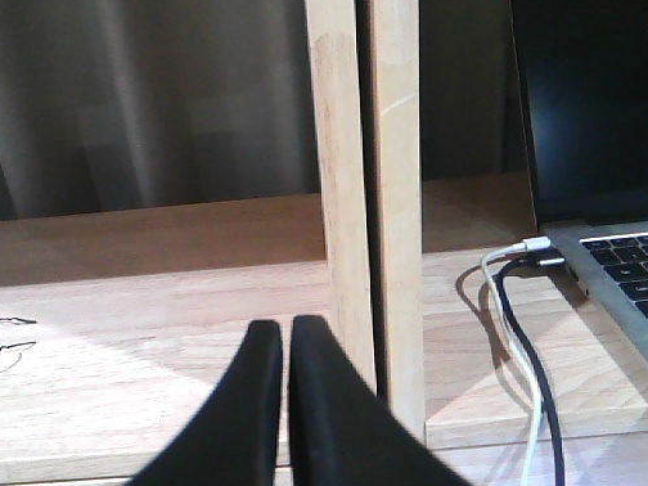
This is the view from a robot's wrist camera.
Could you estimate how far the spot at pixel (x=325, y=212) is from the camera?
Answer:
27.6 cm
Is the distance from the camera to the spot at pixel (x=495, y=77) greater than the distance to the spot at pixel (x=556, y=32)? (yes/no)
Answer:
yes
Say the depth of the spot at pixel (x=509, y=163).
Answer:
66.3 cm
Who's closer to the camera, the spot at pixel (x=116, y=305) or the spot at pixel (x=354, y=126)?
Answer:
the spot at pixel (x=354, y=126)
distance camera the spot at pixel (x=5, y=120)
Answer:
62.6 cm
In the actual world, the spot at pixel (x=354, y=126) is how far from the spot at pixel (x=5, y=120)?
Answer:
50.5 cm
